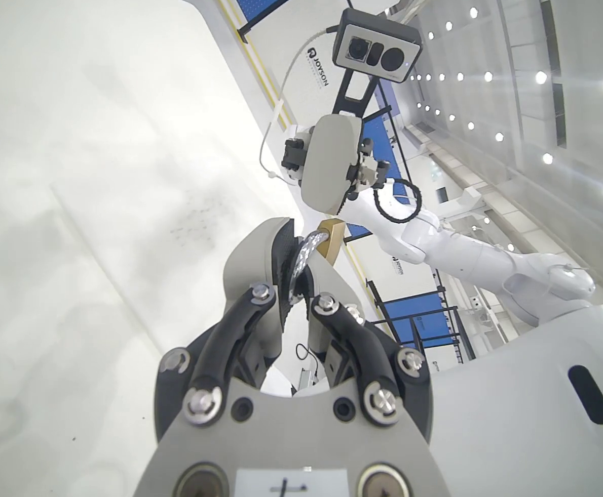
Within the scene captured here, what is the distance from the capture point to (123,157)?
10.42 inches

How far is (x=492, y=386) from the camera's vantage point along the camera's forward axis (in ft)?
1.101

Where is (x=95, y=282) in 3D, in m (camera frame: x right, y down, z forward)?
(-0.189, 0.031, 0.213)

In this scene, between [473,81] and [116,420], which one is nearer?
[116,420]

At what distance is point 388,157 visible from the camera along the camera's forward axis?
3214 mm

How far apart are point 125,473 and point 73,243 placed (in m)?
0.206

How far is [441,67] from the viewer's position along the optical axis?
5392 mm

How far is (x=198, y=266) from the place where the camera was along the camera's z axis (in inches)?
12.83

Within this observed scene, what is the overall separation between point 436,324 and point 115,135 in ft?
17.321

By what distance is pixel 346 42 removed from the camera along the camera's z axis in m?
0.184

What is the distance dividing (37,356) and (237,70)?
2905 mm

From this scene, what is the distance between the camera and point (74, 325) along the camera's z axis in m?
0.191

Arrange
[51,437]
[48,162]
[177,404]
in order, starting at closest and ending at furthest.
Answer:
[177,404], [51,437], [48,162]

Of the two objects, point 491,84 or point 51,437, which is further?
point 491,84

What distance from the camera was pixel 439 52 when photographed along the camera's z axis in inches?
208.07

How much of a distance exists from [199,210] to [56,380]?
0.802ft

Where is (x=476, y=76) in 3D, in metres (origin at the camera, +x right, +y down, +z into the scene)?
(3.553, -3.502, 4.599)

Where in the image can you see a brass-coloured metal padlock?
[332, 238]
